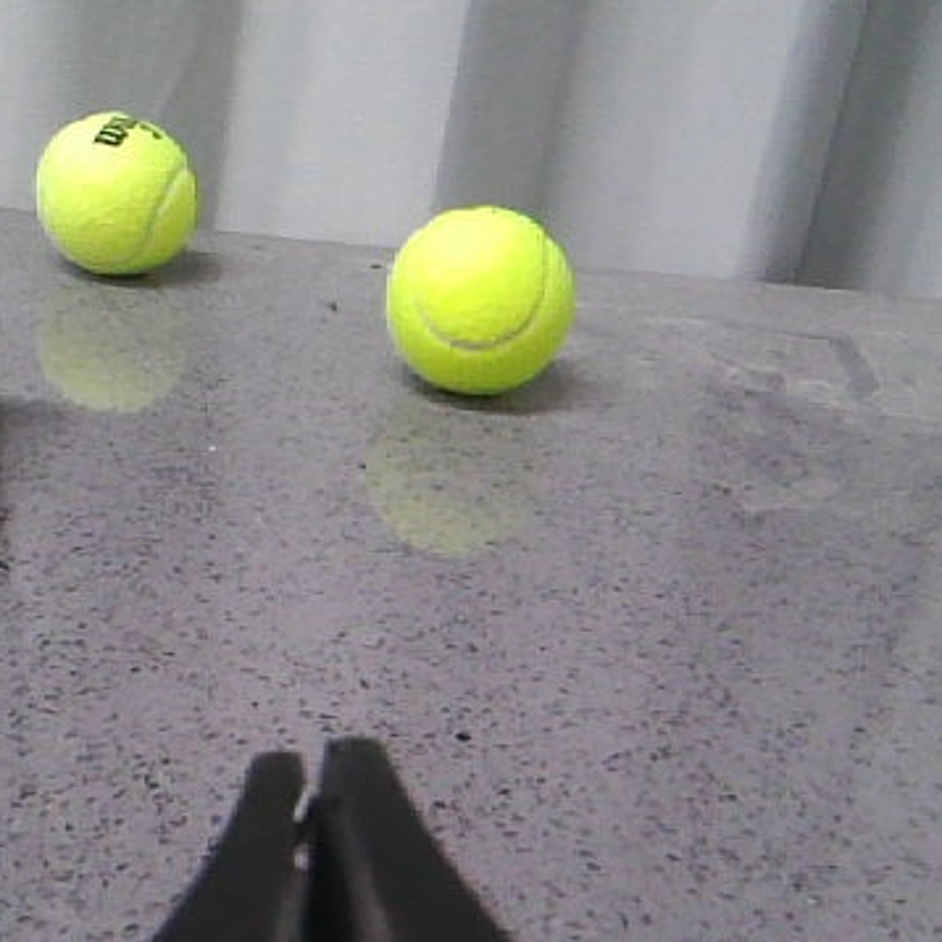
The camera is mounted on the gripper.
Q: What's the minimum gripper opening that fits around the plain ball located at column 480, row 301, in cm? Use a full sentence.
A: To grasp the plain ball located at column 480, row 301, the gripper must open about 6.4 cm.
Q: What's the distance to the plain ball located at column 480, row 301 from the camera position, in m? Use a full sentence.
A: The z-distance from the camera to the plain ball located at column 480, row 301 is 0.435 m.
